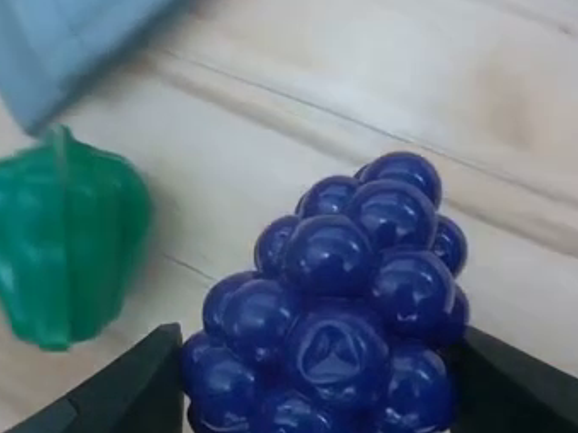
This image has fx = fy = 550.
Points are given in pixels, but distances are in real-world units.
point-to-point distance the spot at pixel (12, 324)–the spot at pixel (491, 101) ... 0.14 m.
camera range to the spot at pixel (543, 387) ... 0.08 m.
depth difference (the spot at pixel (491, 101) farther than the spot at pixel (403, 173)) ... 0.05 m.
